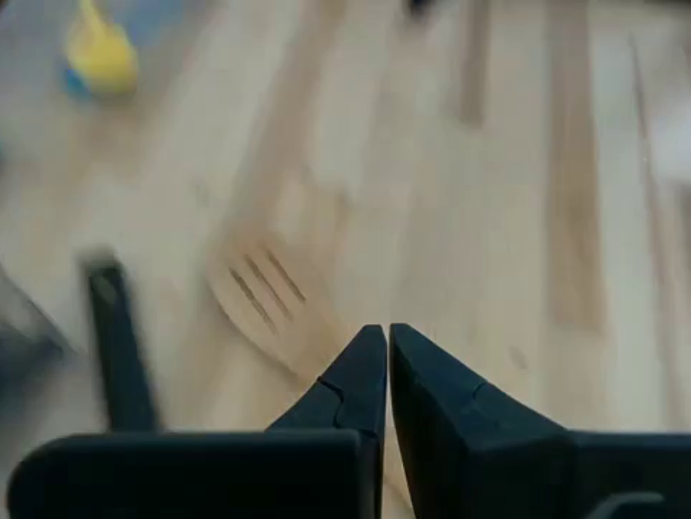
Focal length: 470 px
Measured from the camera, the farther of the spot at pixel (429, 94) and the spot at pixel (664, 376) is the spot at pixel (429, 94).
The distance from the camera to the spot at pixel (570, 114) comes out to 37.6 centimeters.
Of the spot at pixel (222, 404) and the spot at pixel (638, 95), the one with the larger depth is the spot at pixel (638, 95).
The distance from the camera to the spot at pixel (539, 255) comes out to 31.5 centimeters.
In this image, the depth of the spot at pixel (33, 92) is roughly 35.4 centimeters.
